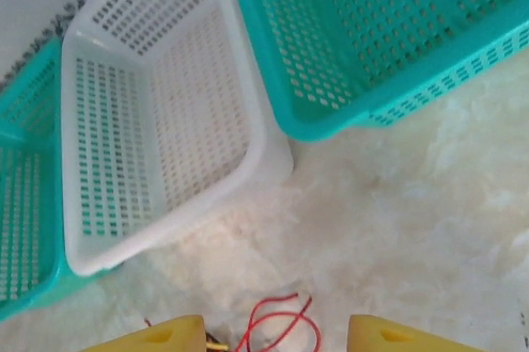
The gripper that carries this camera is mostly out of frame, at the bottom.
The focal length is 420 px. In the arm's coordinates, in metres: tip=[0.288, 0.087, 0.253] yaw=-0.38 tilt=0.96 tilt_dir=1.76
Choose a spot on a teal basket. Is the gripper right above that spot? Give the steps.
Teal basket: at (374, 13)
Going straight down, the gripper lands at: (498, 318)
Error right in the image ≈ -0.062 m
Error up in the image ≈ 0.268 m
Image right, in the arm's axes = (cos(yaw), sin(yaw)) = (cos(-0.38), sin(-0.38)) = (0.929, -0.371)
Image up, in the arm's axes = (-sin(yaw), cos(yaw)) = (0.371, 0.929)
Move = error right × image right + error up × image up = -0.062 × (0.929, -0.371) + 0.268 × (0.371, 0.929) = (0.042, 0.272) m
Goal = tip + move = (0.288, 0.087) + (0.042, 0.272) = (0.330, 0.359) m
Distance to move = √(0.042² + 0.272²) = 0.275 m
Lined up (within 0.02 m)? 0.275 ≥ 0.02, so no
